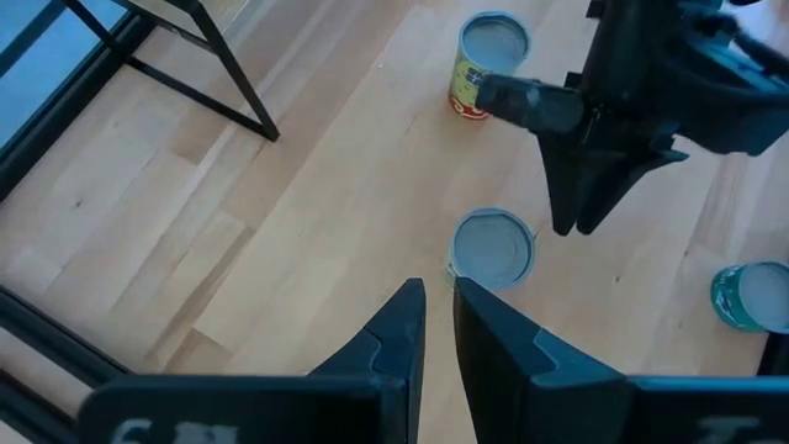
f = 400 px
delta to the yellow-green can located at column 494, row 41 (gripper frame) - 7.7 cm to the right, 9.0 cm up and 29.8 cm forward
the black frame rail located at column 212, row 43 L/R of the gripper - left
the green can located at column 748, row 291 approach depth from the fingertips - 21.6 cm
sideways move to the green can located at column 748, row 291 - 30.2 cm to the right
TCP to the black frame rail located at column 212, row 43 along tool axis - 20.3 cm
Cam view up-or-down from the gripper axis for the black frame rail located at column 212, row 43 - up
